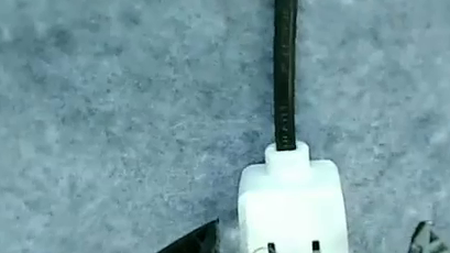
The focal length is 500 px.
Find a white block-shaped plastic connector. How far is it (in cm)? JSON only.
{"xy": [291, 195], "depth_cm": 12.2}
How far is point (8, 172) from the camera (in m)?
0.144
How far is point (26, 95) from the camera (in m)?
0.132
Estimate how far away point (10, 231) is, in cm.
15.5
